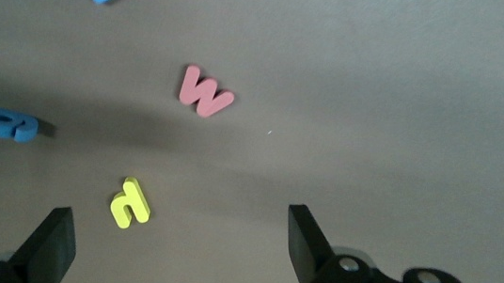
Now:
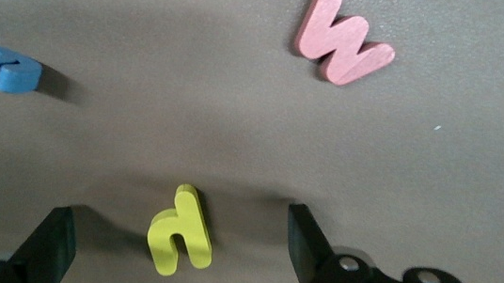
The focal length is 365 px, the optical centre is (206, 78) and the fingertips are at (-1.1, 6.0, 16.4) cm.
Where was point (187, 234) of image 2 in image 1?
[133, 205]
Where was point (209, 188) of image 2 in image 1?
[142, 176]
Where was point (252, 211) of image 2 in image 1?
[170, 186]
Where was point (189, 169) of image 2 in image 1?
[129, 168]
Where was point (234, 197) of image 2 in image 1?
[158, 180]
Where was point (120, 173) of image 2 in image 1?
[90, 174]
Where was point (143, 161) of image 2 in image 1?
[102, 166]
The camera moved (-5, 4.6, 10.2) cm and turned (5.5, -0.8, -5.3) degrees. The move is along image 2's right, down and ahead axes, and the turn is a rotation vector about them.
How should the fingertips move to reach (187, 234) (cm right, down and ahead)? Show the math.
In image 1: (133, 205)
Lens distortion: small
Without the rotation = (133, 205) rotated by (-5.5, 0.8, 5.3) degrees = (122, 238)
Disparity in x = 122 - 187 = -65 px
Pixels from centre = 122 - 206 = -84 px
Depth = (focal length * move right - pixels from centre * move ahead) / disparity = (365 * (-5) - (-84) * 10.2) / (-65) = (-1825 - (-856.8)) / (-65) = -968.2 / (-65) = 14.9 cm
Right of the camera = (x - centre x) * depth / focal length = (187 - 206) * 14.9 / 365 = -0.8 cm
Down from the camera = (y - centre y) * depth / focal length = (234 - 78) * 14.9 / 365 = 6.4 cm
Offset = (right, down, depth) - fingertips = (-0.8, 6.4, 14.9) - (-1.1, 6.0, 16.4) = (0.3, 0.4, -1.5) cm
Between the fingers? yes
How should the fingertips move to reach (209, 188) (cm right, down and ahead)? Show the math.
In image 1: (142, 176)
Lens distortion: small
Without the rotation = (142, 176) rotated by (-5.5, 0.8, 5.3) degrees = (135, 208)
Disparity in x = 135 - 209 = -74 px
Pixels from centre = 135 - 206 = -71 px
Depth = (focal length * move right - pixels from centre * move ahead) / disparity = (365 * (-5) - (-71) * 10.2) / (-74) = (-1825 - (-724.2)) / (-74) = -1100.8 / (-74) = 14.9 cm
Right of the camera = (x - centre x) * depth / focal length = (209 - 206) * 14.9 / 365 = 0.1 cm
Down from the camera = (y - centre y) * depth / focal length = (188 - 78) * 14.9 / 365 = 4.5 cm
Offset = (right, down, depth) - fingertips = (0.1, 4.5, 14.9) - (-1.1, 6.0, 16.4) = (1.2, -1.5, -1.5) cm
Between the fingers? maybe
